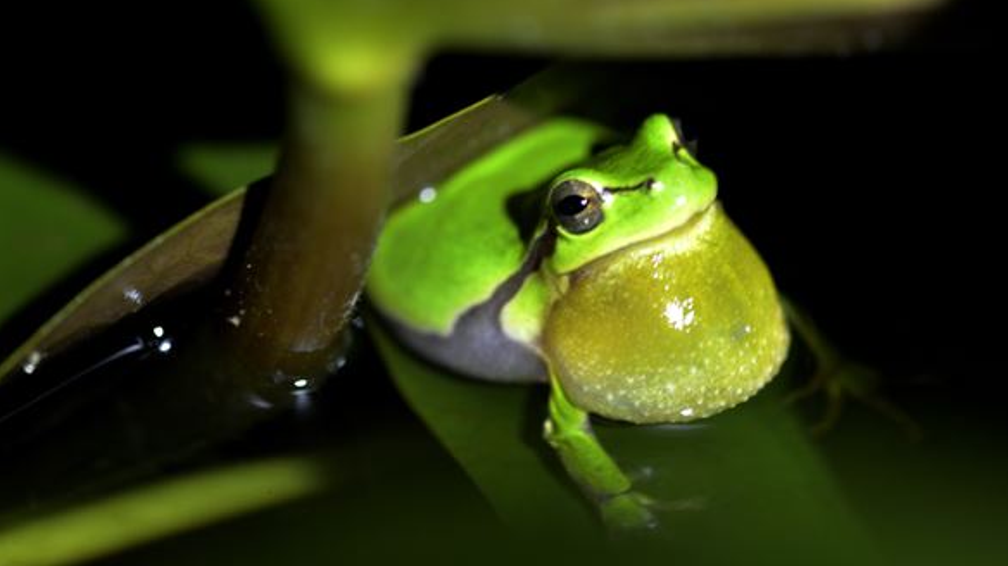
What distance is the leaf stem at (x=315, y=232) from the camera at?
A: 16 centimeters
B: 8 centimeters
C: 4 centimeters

A: 16 centimeters

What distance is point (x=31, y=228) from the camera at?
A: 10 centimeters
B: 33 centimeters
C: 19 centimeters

C: 19 centimeters

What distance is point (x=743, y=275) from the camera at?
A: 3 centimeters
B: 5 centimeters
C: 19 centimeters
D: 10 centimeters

C: 19 centimeters

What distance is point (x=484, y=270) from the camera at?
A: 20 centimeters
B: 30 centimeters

A: 20 centimeters

